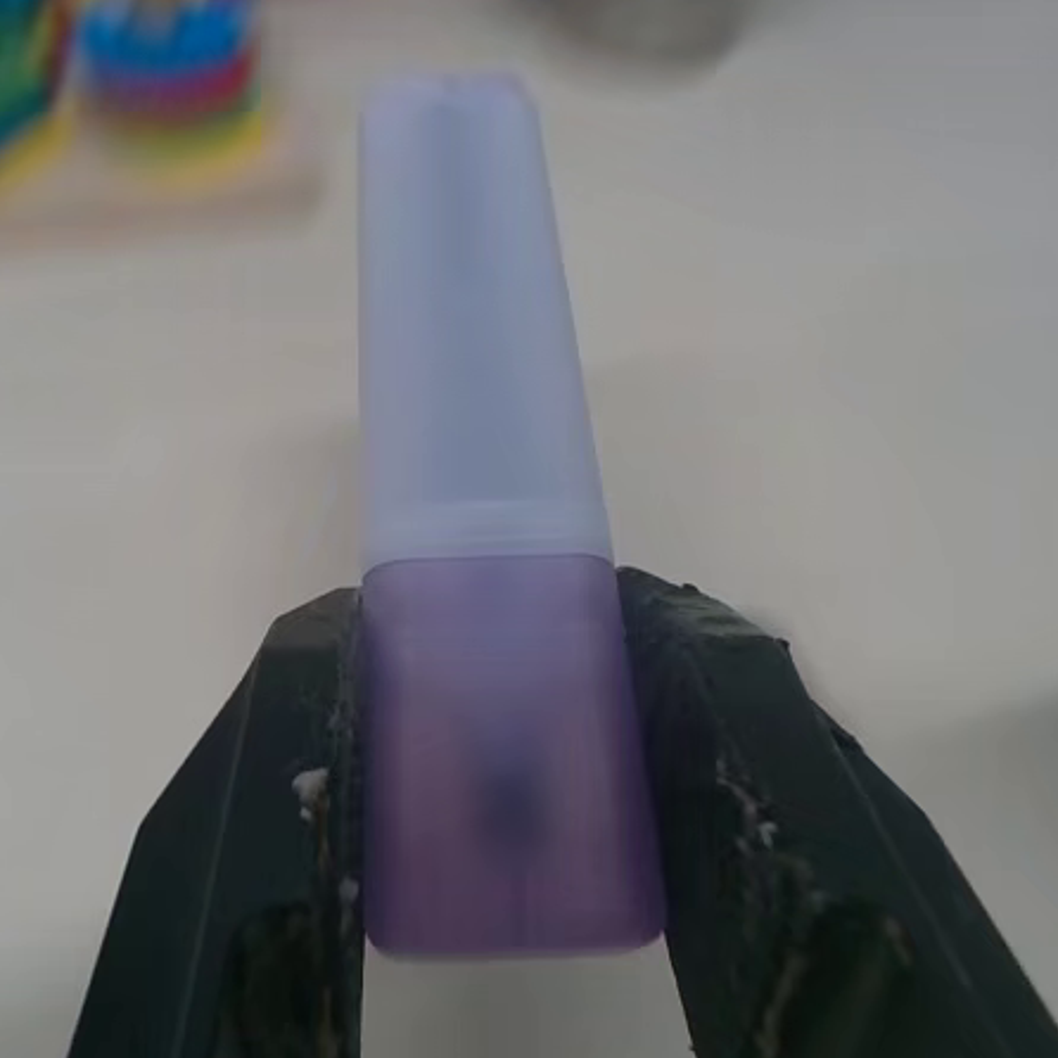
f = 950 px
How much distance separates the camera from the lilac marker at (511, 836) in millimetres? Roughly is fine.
approx. 79 millimetres
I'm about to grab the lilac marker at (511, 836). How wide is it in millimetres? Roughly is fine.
approx. 25 millimetres
